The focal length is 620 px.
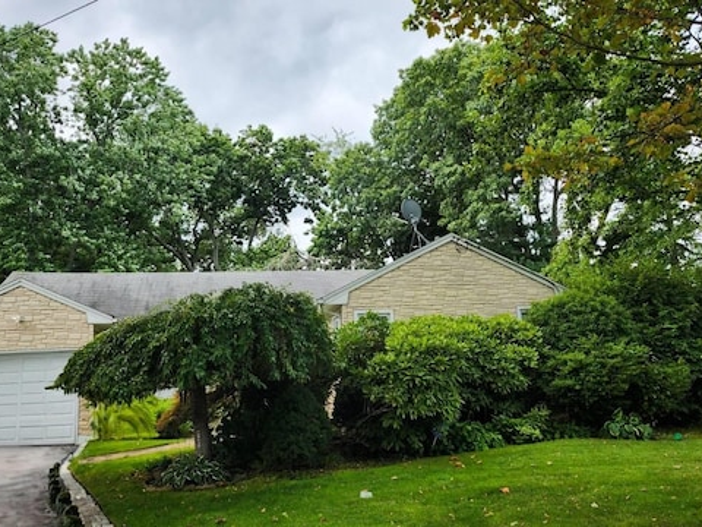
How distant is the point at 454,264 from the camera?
15562mm

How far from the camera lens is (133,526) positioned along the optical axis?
6822mm

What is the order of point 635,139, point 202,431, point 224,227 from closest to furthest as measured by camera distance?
point 635,139
point 202,431
point 224,227

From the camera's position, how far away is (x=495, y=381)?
10277mm

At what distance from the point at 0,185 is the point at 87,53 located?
6.88 m

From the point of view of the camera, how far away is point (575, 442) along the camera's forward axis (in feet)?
31.1

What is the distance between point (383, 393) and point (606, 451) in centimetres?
323

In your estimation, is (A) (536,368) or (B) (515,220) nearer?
(A) (536,368)

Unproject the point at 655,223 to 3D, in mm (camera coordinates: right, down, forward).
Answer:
(8202, -1081, 16509)

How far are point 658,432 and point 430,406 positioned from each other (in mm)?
4235

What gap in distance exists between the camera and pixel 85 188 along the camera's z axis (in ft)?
81.9

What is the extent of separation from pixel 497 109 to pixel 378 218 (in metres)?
15.3

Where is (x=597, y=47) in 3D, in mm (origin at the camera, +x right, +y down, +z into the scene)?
(1986, -1737, 4957)

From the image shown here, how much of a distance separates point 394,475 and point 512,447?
2267 millimetres

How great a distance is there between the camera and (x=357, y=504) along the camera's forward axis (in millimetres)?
6938

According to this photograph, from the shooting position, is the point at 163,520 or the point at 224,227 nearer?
the point at 163,520

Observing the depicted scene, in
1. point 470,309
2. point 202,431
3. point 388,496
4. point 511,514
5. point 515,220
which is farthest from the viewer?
point 515,220

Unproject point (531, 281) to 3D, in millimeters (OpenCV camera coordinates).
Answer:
(4625, 468, 15790)

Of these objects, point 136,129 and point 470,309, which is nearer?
point 470,309

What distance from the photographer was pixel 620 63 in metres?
11.6

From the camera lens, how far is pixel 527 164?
5240 mm

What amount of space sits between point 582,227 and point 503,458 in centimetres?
780

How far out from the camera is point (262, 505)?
7.29 metres
